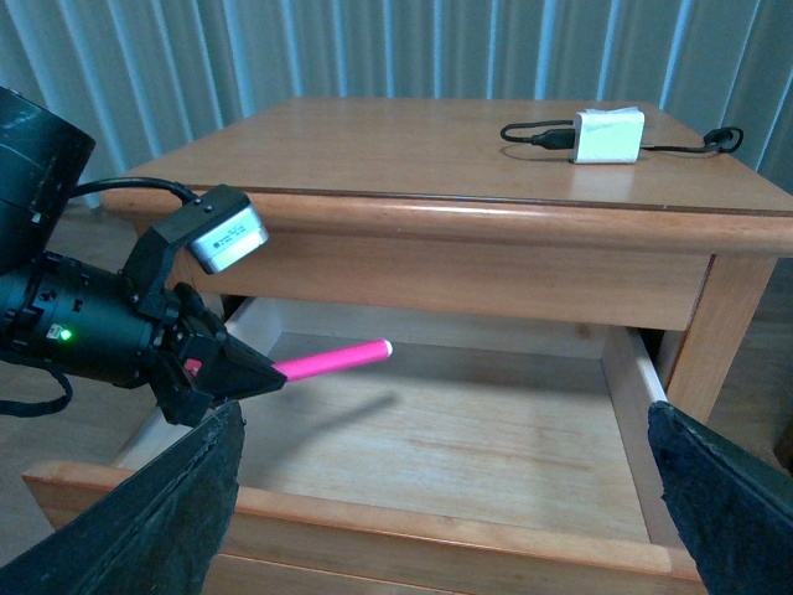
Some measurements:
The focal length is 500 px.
Q1. Is the pink marker at pixel (332, 360) to your left, gripper-wise? Reply YES or NO.
A1. YES

Q2. Is the open drawer at pixel (446, 434) to your left, gripper-wise? Reply YES or NO.
A2. NO

Q3. Is the white box at pixel (607, 135) to your left, gripper-wise? Reply YES or NO.
A3. NO

Q4. Is the chest leg at pixel (731, 322) to your left, gripper-wise? Reply YES or NO.
A4. NO

Q5. How much does the wrist need to advance for the fingertips to be even with the white box at pixel (607, 135)? (Unit: metres)
A5. about 0.305 meters

